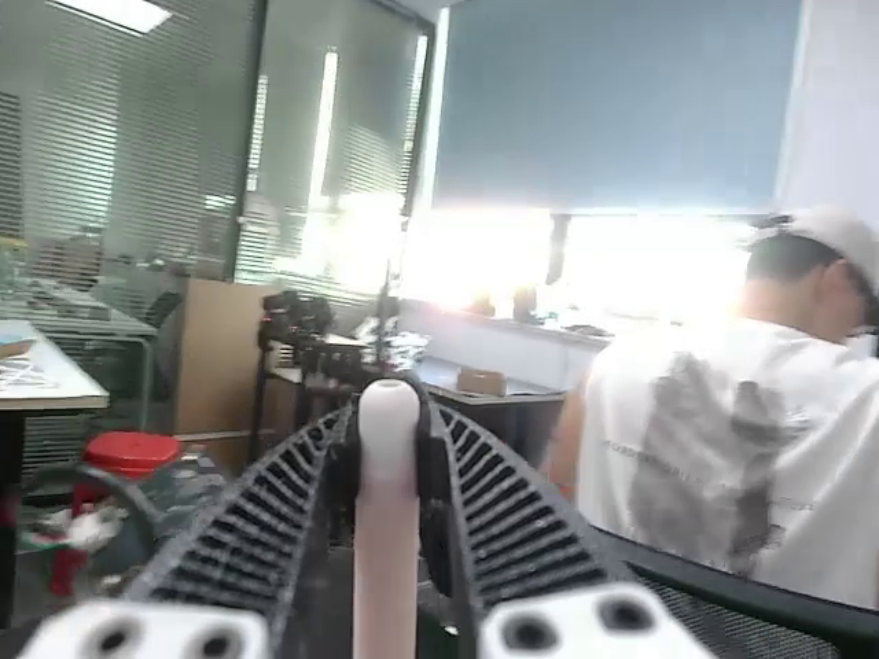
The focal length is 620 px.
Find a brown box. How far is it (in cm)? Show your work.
Position in the image: (217, 357)
Endpoints: (213, 431), (233, 283)
Size in the image = √((233 − 213)² + (431 − 283)²) = 149 px
Real size ≈ 53.4 cm
Distance from the camera = focal length × real size / size in the image = 620 × 53.4 / 149 = 222.2 cm
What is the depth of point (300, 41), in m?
2.44
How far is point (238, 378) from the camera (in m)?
2.25
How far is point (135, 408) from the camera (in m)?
2.28
